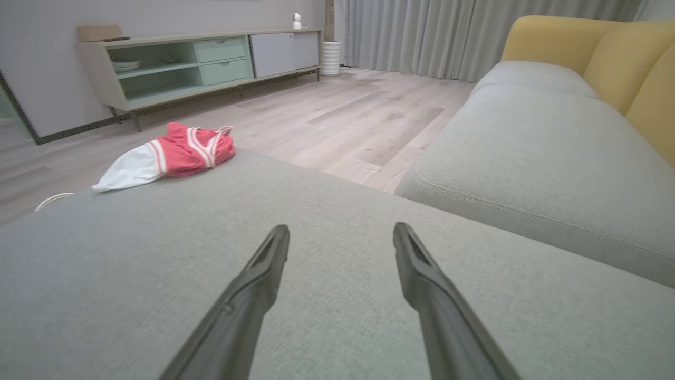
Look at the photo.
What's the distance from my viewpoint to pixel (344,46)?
Estimated at 3.664 meters.
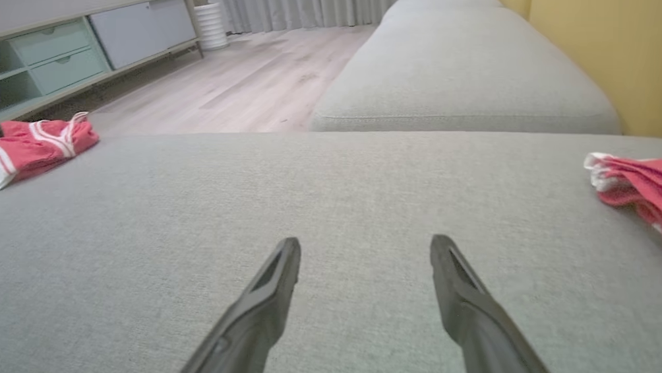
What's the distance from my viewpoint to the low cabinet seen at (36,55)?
Estimated at 1.815 meters.
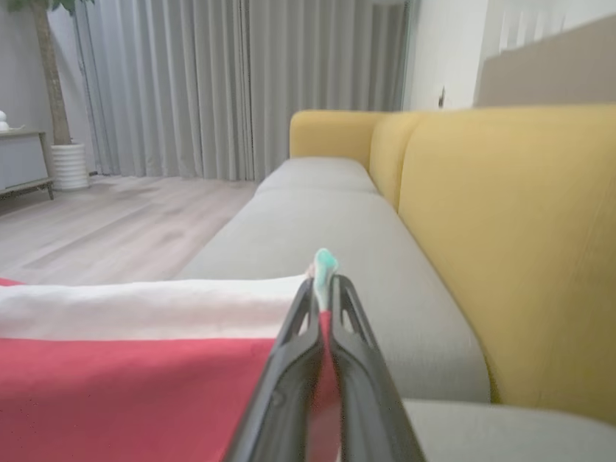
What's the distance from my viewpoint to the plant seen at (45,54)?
Estimated at 2.850 meters.
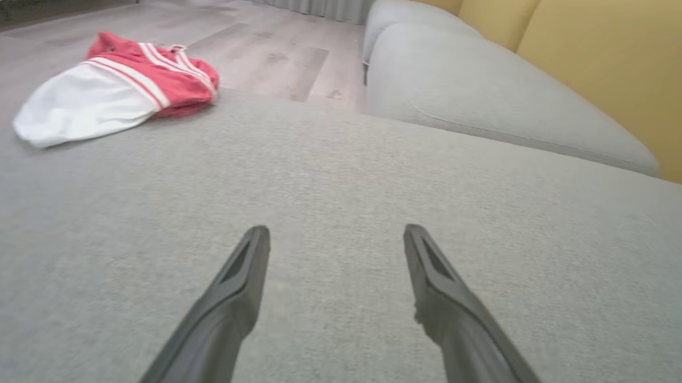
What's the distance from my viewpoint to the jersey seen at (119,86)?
Estimated at 0.327 meters.
